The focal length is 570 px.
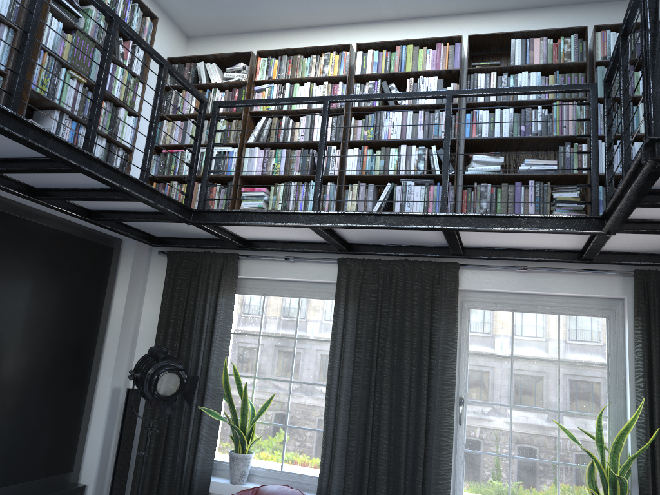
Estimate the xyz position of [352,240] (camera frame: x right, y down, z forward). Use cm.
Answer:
(18, 13, 442)

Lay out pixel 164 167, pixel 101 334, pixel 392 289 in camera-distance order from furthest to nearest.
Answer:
pixel 164 167
pixel 101 334
pixel 392 289

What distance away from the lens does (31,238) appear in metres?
3.97

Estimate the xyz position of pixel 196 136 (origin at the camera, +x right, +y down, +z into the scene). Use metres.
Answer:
(-0.95, -0.62, 4.07)

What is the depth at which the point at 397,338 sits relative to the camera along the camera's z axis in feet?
13.9

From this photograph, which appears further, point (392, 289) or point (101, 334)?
point (101, 334)

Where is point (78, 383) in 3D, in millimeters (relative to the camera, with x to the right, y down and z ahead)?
(-1950, 1236, 4435)

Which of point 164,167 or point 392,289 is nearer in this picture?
point 392,289

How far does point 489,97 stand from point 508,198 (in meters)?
0.81

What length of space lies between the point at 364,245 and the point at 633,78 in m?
2.27

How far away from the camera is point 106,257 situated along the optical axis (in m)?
4.70

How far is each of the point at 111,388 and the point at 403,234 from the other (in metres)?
2.68

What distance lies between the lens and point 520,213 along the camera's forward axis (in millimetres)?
4020

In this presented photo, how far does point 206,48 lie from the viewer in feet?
18.1

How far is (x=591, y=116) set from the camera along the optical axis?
3.38 metres

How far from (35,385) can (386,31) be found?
394 centimetres

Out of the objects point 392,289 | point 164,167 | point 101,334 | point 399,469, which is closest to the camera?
point 399,469

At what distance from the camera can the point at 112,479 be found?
4433mm

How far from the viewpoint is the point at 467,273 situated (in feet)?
14.0

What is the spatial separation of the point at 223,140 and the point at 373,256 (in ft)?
5.34

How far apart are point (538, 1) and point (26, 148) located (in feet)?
12.7

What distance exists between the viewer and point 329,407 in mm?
4240

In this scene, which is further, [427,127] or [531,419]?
[427,127]
